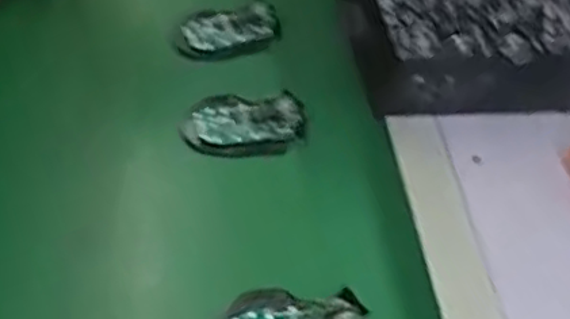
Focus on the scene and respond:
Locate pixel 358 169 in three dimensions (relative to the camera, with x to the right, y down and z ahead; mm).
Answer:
(67, 9, 719)

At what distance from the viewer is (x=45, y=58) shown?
0.783 meters

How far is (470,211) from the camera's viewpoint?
729 millimetres

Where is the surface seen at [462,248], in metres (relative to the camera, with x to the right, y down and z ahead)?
(0.154, 0.077, 0.696)

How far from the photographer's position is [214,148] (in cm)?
71.2

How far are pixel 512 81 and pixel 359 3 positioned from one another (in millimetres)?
162

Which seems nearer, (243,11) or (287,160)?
(287,160)

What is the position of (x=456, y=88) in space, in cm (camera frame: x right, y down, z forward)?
(16.0, -6.7, 73.3)

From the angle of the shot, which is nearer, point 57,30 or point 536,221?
point 536,221

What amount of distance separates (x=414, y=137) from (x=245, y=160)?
0.540 feet

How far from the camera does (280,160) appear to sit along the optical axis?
0.712 meters

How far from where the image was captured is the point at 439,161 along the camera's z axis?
0.740 meters

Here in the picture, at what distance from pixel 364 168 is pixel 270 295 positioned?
169 millimetres

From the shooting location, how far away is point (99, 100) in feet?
2.467

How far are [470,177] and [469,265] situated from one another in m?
0.093

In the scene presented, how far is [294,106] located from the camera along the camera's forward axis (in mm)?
731

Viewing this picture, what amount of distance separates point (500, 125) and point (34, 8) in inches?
19.61

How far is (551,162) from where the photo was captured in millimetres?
748

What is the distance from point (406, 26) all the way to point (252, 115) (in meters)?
0.187

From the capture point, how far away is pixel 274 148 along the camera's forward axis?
716mm
